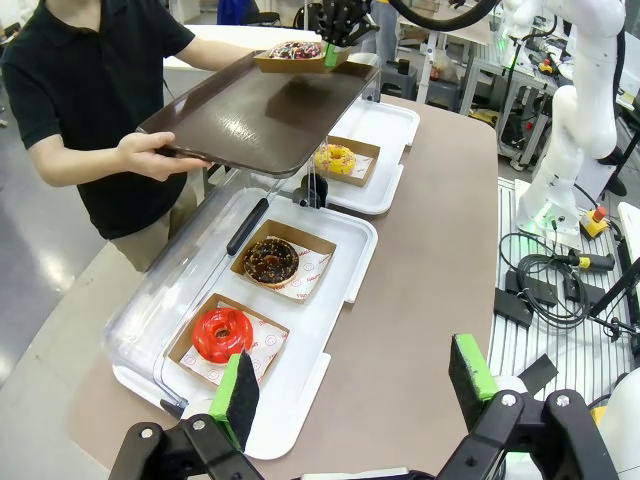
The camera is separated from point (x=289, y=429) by 44 cm.
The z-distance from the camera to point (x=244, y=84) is 63 cm.
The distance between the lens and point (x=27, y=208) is 192 cm.
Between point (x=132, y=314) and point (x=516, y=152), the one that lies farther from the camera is point (x=516, y=152).
